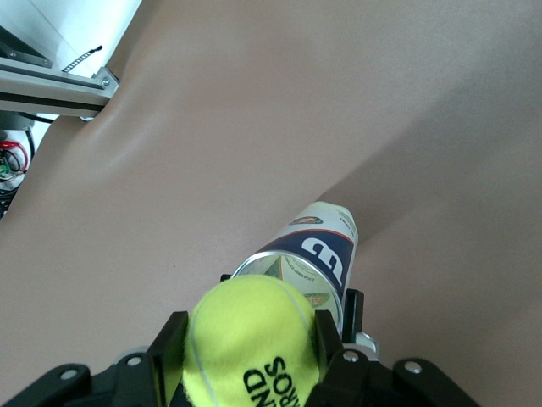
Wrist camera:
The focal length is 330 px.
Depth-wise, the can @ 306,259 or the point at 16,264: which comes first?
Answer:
The can @ 306,259 is closer to the camera.
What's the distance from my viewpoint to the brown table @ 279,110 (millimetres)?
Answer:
It's roughly 391 millimetres from the lens.
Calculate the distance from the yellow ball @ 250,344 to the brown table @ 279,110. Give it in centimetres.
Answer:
Approximately 31.3 centimetres.
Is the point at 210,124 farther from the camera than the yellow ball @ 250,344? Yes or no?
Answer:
Yes
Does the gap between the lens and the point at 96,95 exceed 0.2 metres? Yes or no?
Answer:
Yes
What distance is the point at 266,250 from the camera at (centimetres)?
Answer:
The depth is 19.5 centimetres.
